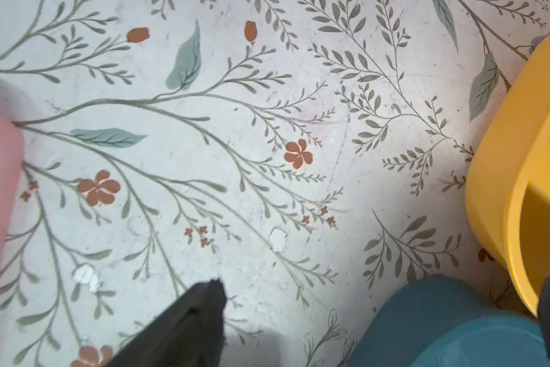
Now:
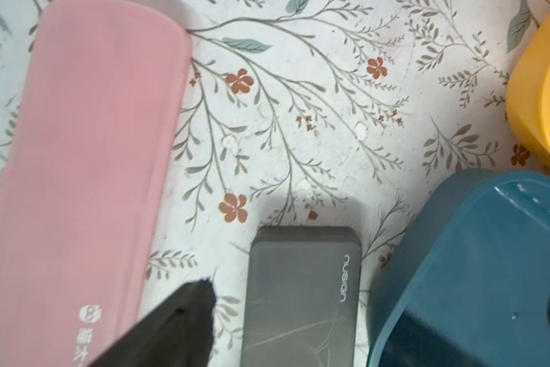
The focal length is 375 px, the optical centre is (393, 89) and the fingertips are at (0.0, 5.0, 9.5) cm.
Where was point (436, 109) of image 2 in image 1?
[380, 200]
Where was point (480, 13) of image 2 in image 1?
[434, 73]
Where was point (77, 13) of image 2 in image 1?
out of view
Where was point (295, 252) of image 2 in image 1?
out of view
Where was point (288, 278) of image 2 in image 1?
out of view
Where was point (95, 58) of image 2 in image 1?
out of view
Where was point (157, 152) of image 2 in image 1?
out of view
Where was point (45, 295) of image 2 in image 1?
out of view
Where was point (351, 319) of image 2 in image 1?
out of view
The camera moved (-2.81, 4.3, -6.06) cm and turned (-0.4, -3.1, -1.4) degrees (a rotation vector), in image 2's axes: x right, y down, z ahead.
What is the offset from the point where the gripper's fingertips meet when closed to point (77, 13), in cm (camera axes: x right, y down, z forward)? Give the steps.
In image 1: out of view, so can't triangulate
Depth: about 20.4 cm
Right of the camera: about -17.2 cm
Down from the camera: about -3.9 cm
From the fingertips = (right, down, depth) - fingertips = (-17.2, -3.9, 20.4) - (0.0, 5.0, 9.5) = (-17.2, -8.9, 10.9) cm
Between the fingers? no
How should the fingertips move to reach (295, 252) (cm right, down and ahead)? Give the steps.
In image 1: out of view, so can't triangulate
Depth: about 22.1 cm
Right of the camera: about -5.8 cm
Down from the camera: about 9.0 cm
From the fingertips = (right, down, depth) - fingertips = (-5.8, 9.0, 22.1) - (0.0, 5.0, 9.5) = (-5.8, 4.0, 12.6) cm
Between the fingers? no
